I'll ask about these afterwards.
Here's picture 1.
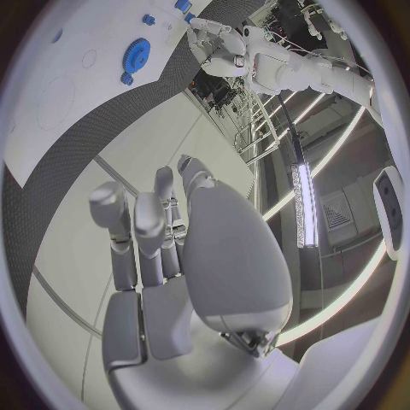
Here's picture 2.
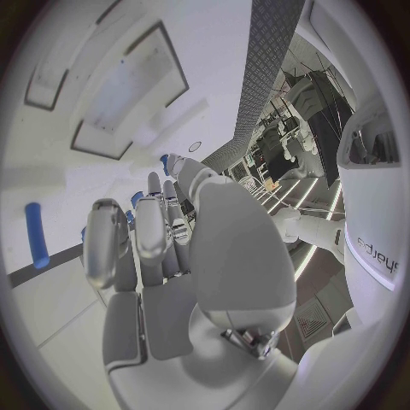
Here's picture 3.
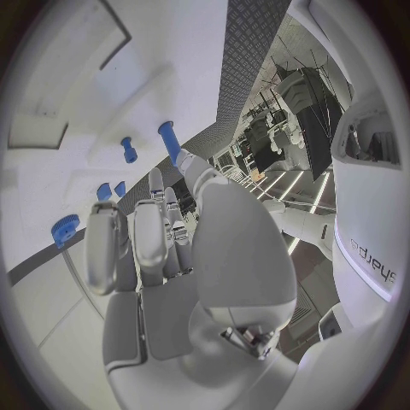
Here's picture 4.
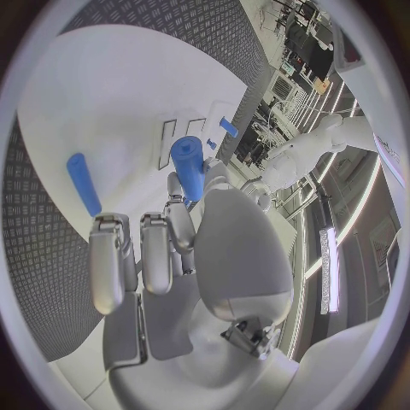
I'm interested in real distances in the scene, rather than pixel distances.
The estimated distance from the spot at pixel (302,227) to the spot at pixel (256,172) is 1175 mm.
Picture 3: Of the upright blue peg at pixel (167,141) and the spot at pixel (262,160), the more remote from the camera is the spot at pixel (262,160).
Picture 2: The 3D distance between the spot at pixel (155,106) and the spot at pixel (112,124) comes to 29 mm.
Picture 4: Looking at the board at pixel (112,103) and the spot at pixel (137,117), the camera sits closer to the board at pixel (112,103).
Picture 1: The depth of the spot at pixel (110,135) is 237 mm.
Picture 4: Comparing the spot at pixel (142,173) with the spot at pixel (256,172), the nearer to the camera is the spot at pixel (142,173).
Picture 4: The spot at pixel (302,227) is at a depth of 1544 mm.
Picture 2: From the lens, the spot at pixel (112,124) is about 49 mm away.
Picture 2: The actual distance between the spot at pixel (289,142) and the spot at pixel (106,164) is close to 2673 mm.
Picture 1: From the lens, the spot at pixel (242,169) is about 1196 mm away.
